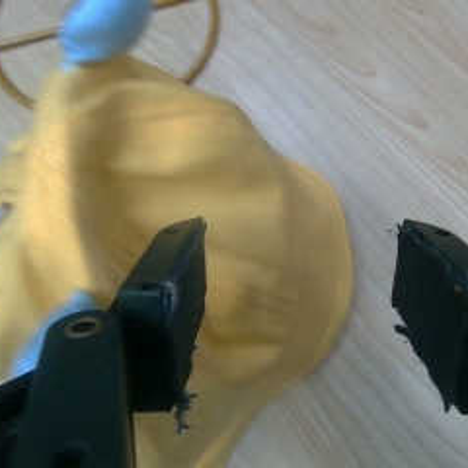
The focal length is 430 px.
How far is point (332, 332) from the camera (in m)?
0.230
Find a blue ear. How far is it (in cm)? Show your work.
Pixel: (102, 26)
Opposite edges: (61, 33), (141, 33)
Size in pixels = 141 - 61 = 80 px
Actual size ≈ 2.5 cm
Depth = focal length · actual size / size in pixels = 430 · 2.5 / 80 = 13.4 cm
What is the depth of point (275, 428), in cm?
22.2
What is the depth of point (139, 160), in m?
0.129
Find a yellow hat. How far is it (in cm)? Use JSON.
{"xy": [143, 155], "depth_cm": 13.0}
